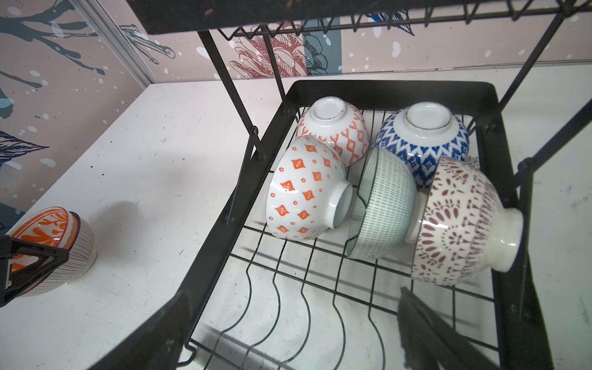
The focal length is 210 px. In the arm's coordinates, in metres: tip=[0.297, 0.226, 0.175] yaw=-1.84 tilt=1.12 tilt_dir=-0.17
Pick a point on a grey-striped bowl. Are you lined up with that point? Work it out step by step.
Grey-striped bowl: at (81, 253)
Spot straight below the gripper: (325, 329)
Offset right in the image: about -0.339 m
Offset up in the image: about 0.085 m
Image right, in the arm's axes = (cos(yaw), sin(yaw)) = (cos(-1.84), sin(-1.84)) = (-0.266, -0.964)
Image up, in the arm's axes = (-sin(yaw), cos(yaw)) = (0.964, -0.266)
Move = offset right * image right + offset up * image up = -0.339 * (-0.266, -0.964) + 0.085 * (0.964, -0.266) = (0.172, 0.304) m
Target = tip + move = (0.297, 0.226) + (0.172, 0.304) = (0.469, 0.530) m
Distance to move = sqrt(0.172^2 + 0.304^2) = 0.349 m
Lined up (within 0.02 m)? 0.349 >= 0.02, so no
